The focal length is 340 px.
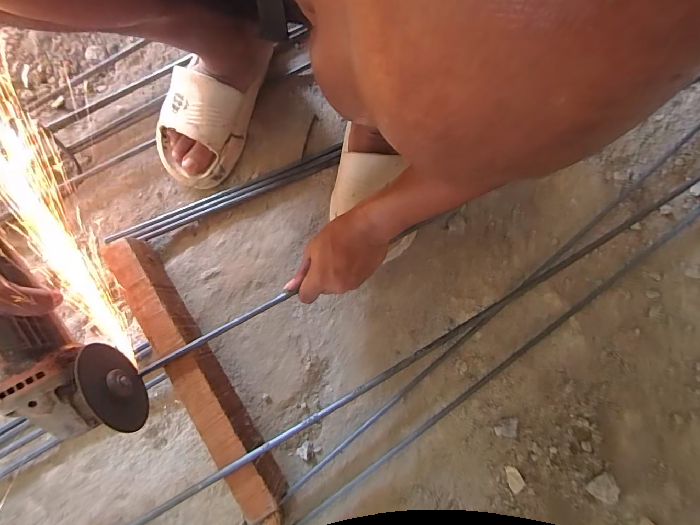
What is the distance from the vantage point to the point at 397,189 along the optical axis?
0.330 meters

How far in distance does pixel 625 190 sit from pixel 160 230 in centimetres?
67.0

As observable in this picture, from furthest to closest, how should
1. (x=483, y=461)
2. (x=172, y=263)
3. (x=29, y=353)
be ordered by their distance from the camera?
(x=172, y=263)
(x=483, y=461)
(x=29, y=353)

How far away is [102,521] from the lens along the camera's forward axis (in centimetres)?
40.4

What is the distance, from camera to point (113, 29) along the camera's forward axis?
307mm

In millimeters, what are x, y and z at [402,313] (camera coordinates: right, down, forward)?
(72, 70, 462)

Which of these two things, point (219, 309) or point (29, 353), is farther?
point (219, 309)

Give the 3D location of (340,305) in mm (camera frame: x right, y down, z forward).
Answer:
(-13, 60, 463)

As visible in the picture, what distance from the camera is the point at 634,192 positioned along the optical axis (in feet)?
1.594

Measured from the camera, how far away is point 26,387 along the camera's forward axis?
29.3 centimetres

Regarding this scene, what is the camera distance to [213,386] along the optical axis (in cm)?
39.4

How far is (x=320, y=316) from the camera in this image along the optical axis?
0.460m

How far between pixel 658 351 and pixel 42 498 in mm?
815

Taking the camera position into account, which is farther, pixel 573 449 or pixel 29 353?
pixel 573 449

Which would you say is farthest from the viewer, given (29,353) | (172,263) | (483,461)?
(172,263)

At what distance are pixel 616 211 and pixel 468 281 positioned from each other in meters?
0.233

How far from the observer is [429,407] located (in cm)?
43.8

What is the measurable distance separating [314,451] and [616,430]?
1.285 feet

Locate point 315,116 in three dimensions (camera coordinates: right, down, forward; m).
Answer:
(-0.052, -0.223, 0.513)

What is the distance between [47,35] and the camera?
1.854ft

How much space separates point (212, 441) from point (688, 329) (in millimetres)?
633

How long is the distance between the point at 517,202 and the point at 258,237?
14.89 inches

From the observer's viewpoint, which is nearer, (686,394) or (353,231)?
(353,231)
